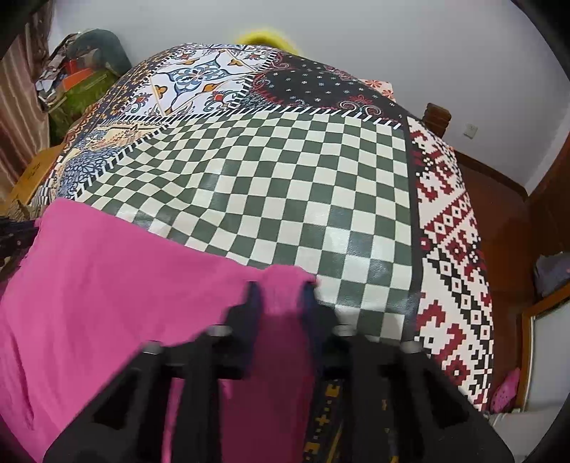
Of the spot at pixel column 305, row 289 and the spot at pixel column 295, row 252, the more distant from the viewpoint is the spot at pixel column 295, row 252.
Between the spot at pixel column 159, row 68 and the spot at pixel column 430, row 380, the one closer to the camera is the spot at pixel column 430, row 380.
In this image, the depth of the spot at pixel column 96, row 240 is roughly 11.6cm.
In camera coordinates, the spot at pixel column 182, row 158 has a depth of 18.6cm.
